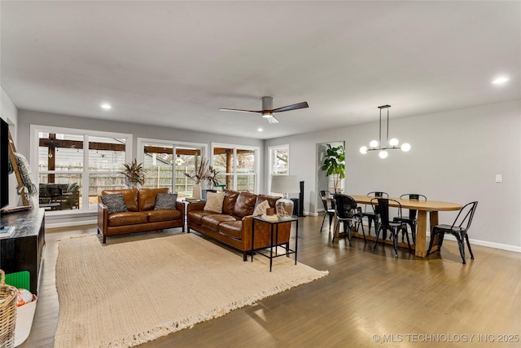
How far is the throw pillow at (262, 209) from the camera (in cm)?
395.7
